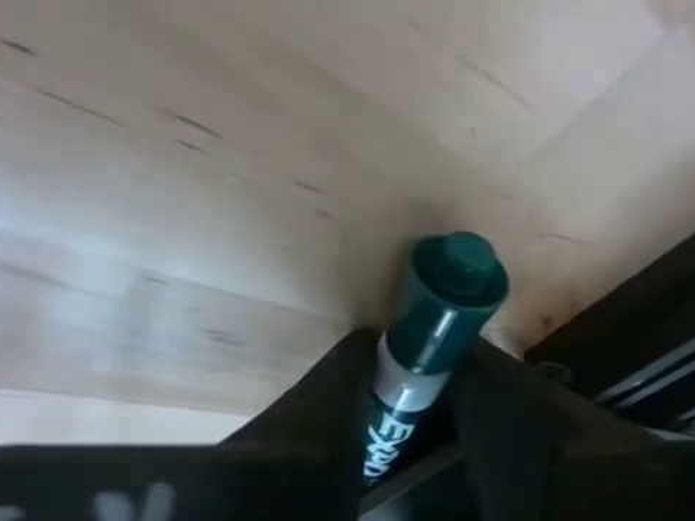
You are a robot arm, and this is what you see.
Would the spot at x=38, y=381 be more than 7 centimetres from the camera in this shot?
yes
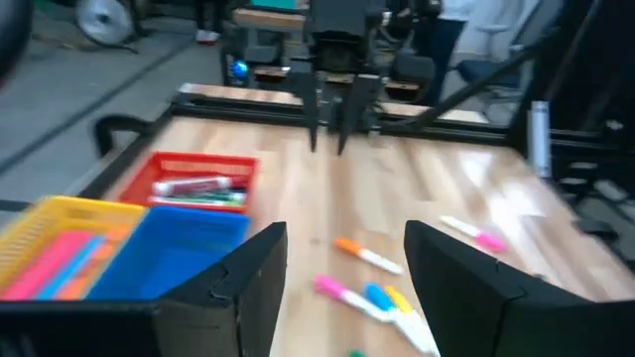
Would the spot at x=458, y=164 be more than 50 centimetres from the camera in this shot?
yes
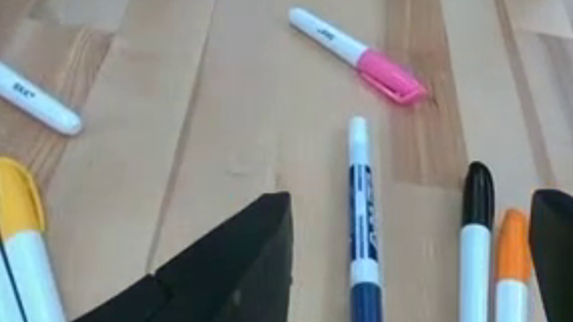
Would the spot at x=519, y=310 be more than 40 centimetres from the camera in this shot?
no
